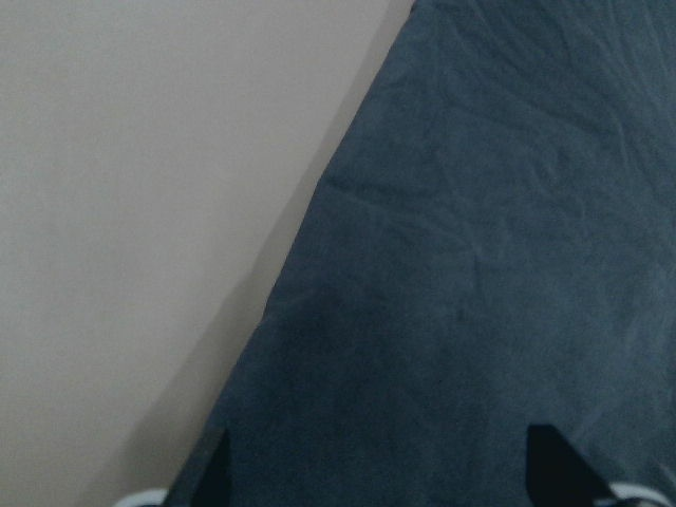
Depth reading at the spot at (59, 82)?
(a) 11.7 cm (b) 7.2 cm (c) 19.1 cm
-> c
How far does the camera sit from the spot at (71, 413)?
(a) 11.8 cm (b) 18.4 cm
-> b
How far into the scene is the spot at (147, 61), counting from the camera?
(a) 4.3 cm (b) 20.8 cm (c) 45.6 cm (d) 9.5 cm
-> b
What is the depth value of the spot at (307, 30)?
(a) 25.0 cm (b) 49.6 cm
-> a
